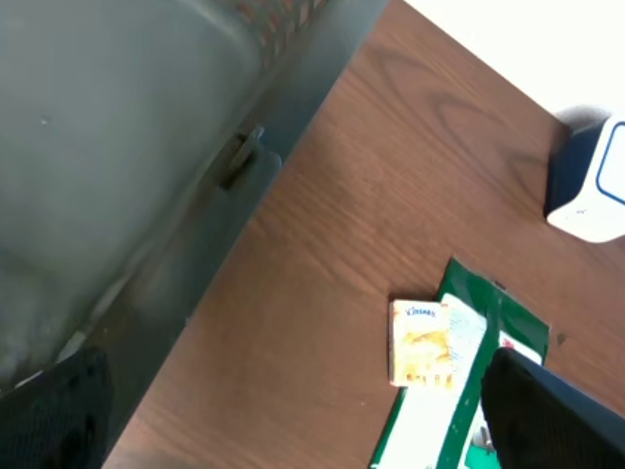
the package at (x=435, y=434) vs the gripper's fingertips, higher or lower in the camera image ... Lower.
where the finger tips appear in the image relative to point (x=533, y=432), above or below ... Above.
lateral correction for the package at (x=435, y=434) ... Right.
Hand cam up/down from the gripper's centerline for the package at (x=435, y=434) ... Down.
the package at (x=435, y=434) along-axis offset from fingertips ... 22.0 cm.
